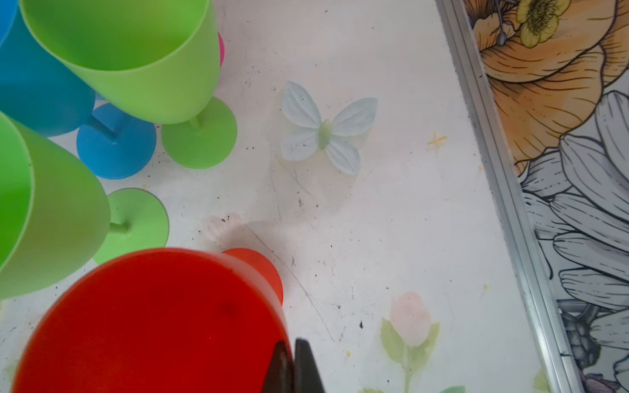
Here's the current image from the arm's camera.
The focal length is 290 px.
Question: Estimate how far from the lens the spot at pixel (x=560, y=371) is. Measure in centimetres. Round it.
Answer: Maybe 33 cm.

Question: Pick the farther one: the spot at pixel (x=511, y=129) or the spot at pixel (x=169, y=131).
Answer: The spot at pixel (x=511, y=129), by depth.

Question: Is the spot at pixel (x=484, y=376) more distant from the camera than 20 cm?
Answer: yes

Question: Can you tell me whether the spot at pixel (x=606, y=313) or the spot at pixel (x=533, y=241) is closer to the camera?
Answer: The closer one is the spot at pixel (x=606, y=313).

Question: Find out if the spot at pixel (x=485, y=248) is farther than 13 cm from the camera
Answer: yes

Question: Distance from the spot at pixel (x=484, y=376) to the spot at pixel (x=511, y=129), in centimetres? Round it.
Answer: About 27 cm apart.

